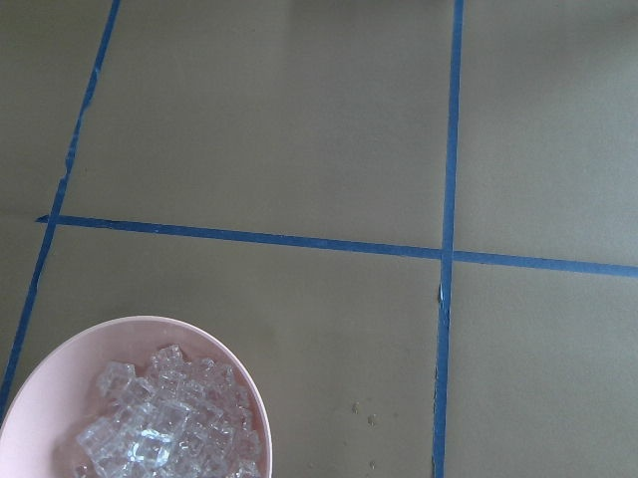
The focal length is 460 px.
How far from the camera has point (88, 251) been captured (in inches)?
18.44

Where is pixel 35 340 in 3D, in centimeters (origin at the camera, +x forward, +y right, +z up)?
(44.7, -27.7, -10.0)

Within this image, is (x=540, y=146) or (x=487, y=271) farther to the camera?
(x=540, y=146)

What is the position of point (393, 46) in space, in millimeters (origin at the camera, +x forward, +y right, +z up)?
(510, 81, 212)

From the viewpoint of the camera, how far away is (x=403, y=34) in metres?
0.51

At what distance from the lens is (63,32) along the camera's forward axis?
0.55 m

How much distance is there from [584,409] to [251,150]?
39.7 cm

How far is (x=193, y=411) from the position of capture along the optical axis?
380mm

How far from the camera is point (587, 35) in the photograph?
19.61 inches

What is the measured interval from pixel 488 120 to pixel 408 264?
0.18 m

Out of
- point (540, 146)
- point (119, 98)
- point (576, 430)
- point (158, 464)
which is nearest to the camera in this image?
point (158, 464)

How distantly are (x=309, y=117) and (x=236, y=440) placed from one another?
0.32m

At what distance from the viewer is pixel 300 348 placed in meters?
0.43

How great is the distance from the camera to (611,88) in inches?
18.88

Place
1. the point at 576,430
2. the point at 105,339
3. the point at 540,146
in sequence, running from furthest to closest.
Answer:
the point at 540,146 → the point at 576,430 → the point at 105,339

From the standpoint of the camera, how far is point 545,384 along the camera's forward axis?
406mm

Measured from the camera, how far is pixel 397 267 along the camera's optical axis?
44.3 centimetres

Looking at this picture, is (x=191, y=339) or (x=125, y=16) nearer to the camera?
(x=191, y=339)

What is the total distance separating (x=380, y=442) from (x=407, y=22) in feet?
1.44

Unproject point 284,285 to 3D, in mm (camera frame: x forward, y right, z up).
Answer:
(446, -34, -46)

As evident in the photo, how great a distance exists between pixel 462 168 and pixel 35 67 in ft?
1.63

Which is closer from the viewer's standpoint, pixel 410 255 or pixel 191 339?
pixel 191 339

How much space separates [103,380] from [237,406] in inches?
4.68
